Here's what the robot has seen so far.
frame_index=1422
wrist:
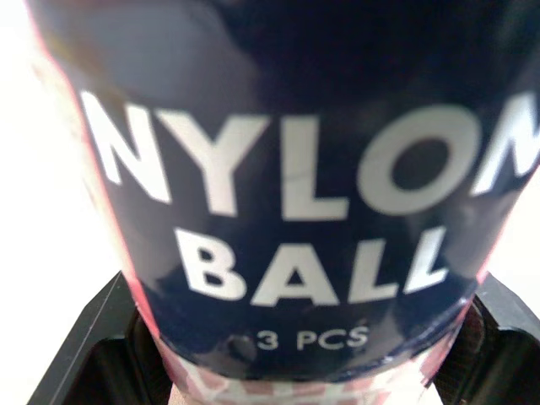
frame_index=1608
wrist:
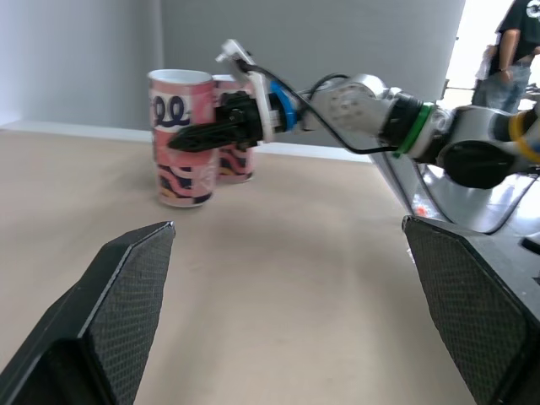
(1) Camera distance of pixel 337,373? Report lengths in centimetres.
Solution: approx. 21.6 cm
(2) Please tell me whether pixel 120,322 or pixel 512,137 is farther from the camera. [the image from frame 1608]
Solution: pixel 512,137
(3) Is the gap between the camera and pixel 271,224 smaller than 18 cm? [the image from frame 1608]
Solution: no
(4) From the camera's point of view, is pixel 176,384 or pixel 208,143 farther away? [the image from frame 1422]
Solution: pixel 176,384
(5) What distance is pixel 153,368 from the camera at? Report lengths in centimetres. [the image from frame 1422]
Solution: approx. 6.5 cm
